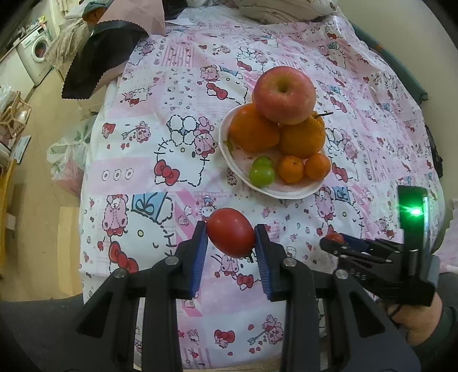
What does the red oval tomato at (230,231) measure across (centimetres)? 3.7
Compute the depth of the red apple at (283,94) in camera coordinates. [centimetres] 18.5
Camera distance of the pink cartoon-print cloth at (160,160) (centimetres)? 25.2
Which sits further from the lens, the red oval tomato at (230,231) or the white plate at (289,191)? white plate
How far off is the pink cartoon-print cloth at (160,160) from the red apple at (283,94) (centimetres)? 19.5
